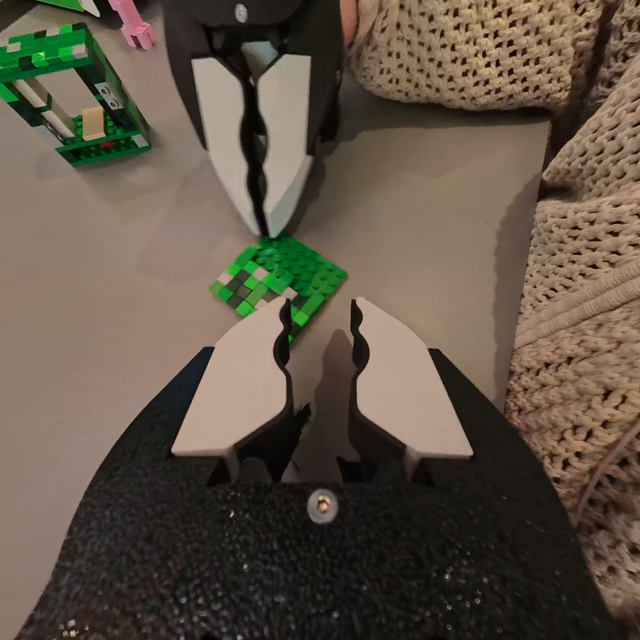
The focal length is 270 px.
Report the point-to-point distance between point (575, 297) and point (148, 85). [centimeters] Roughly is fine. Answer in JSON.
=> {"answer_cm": 38}
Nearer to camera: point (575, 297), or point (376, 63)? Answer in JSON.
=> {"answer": "point (575, 297)"}
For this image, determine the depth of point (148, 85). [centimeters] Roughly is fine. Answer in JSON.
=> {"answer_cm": 25}
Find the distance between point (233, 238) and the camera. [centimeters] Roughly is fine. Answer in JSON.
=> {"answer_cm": 19}
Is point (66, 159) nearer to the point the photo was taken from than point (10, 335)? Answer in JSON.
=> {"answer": false}
